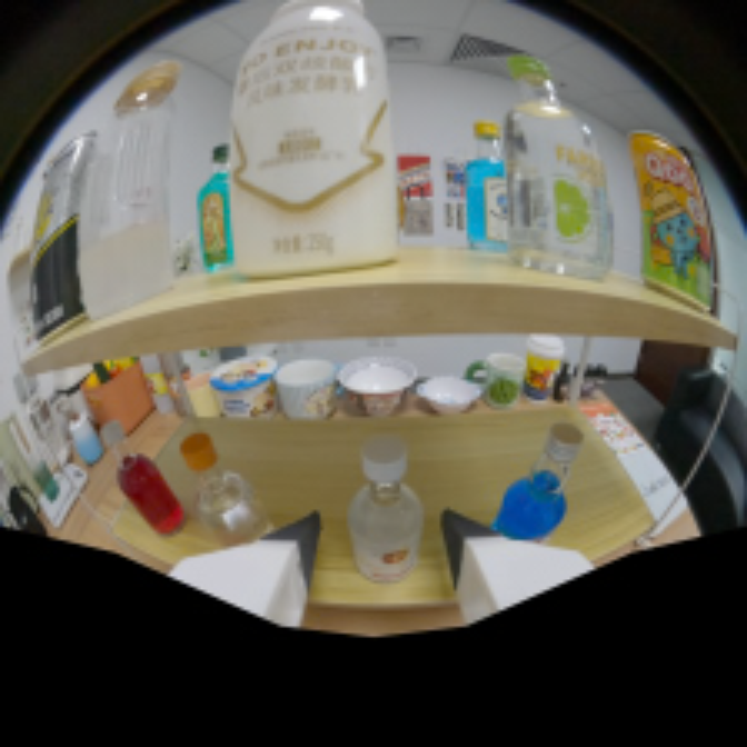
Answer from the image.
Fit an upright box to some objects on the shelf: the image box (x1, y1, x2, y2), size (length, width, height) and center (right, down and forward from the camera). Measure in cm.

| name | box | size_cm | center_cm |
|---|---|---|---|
| clear bottle with white cap | [347, 437, 424, 584] | [3.5, 2.7, 9.7] | [0.6, 7.9, 13.0] |
| clear bottle with orange cap | [180, 434, 273, 547] | [3.9, 2.3, 9.7] | [-8.0, 8.1, 13.6] |

